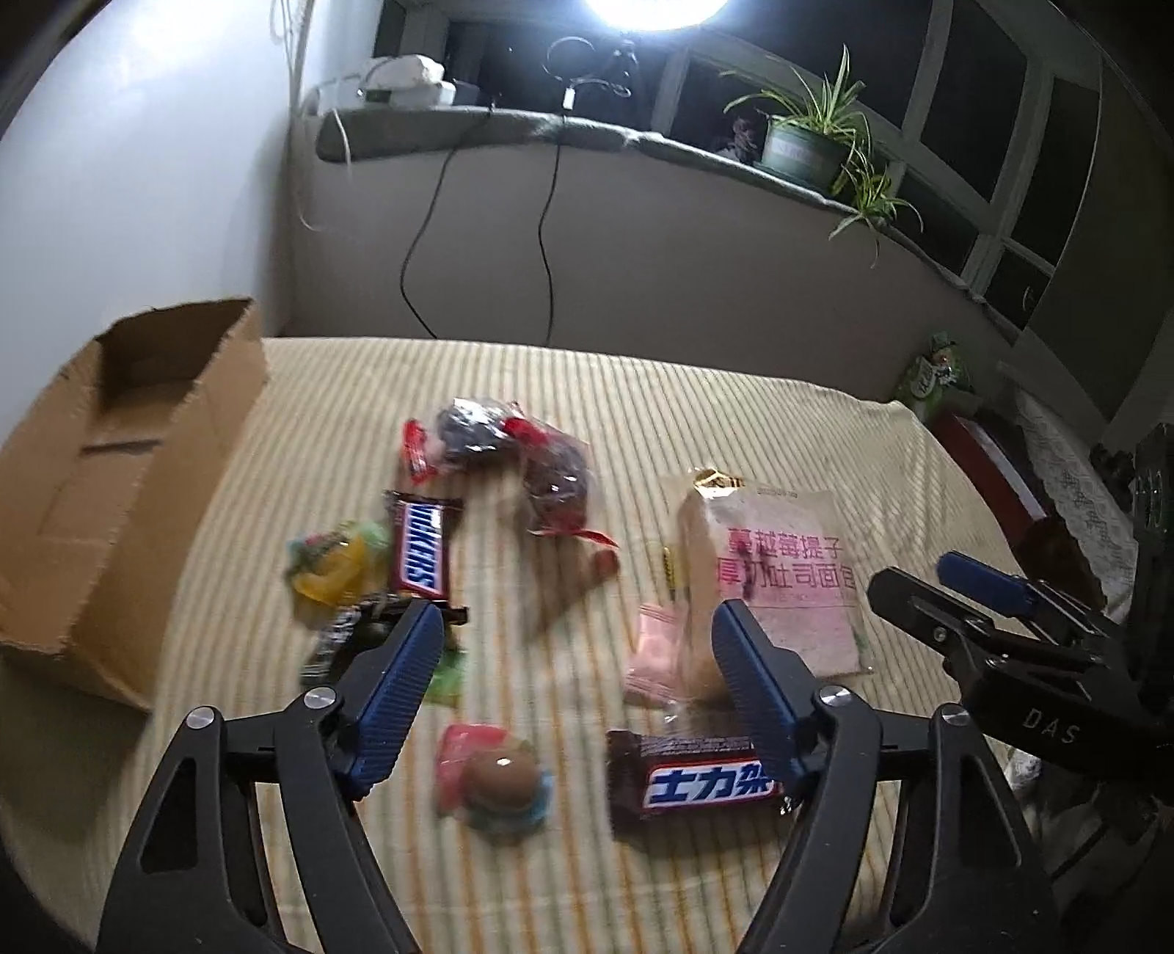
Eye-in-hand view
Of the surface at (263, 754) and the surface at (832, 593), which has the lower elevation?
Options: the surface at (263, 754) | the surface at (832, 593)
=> the surface at (832, 593)
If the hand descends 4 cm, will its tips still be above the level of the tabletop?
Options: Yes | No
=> Yes
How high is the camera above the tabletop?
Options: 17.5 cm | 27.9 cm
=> 17.5 cm
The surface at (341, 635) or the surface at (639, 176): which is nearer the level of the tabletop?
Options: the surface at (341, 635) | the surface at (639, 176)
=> the surface at (341, 635)
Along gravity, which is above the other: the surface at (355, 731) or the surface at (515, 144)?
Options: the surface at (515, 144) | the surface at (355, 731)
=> the surface at (515, 144)
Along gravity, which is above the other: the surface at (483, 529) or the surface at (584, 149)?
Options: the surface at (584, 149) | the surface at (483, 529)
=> the surface at (584, 149)
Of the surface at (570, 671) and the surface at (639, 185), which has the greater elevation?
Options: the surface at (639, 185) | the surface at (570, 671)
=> the surface at (639, 185)
